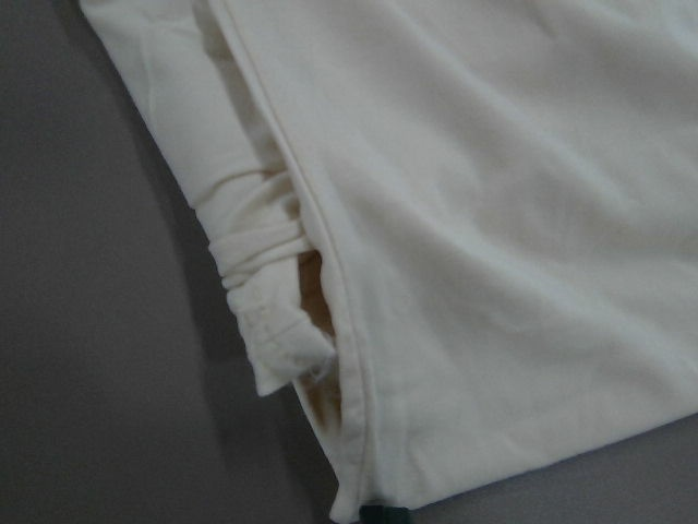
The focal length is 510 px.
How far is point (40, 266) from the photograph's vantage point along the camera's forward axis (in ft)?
0.502

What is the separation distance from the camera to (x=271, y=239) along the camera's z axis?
132 millimetres

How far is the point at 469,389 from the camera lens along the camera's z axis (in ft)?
0.519

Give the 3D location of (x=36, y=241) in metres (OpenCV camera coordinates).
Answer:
(-0.095, -0.007, 0.153)

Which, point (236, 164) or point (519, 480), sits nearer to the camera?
point (236, 164)

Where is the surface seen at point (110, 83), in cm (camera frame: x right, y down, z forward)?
(-7.6, -5.8, 16.1)

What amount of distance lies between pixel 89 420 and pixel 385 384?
9.0cm

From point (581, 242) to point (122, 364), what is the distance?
152 millimetres

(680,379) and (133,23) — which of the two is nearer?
(133,23)

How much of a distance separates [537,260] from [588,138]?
45 mm

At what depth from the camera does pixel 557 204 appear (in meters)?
0.163

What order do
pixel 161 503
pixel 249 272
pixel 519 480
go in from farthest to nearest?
pixel 519 480
pixel 161 503
pixel 249 272

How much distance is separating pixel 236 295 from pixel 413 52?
9.1 centimetres

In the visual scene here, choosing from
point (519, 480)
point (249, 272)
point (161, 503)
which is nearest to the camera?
point (249, 272)

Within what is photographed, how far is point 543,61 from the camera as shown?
0.543ft

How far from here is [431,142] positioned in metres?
0.155

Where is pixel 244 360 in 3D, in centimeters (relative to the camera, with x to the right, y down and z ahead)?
(-3.4, 3.1, 16.2)

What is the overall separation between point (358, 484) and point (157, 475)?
0.203ft

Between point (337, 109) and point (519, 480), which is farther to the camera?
point (519, 480)

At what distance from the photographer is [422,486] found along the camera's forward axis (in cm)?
15.9

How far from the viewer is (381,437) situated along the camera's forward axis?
0.145 metres

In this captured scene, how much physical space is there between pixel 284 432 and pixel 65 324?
7.5cm

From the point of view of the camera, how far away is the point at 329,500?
164 millimetres
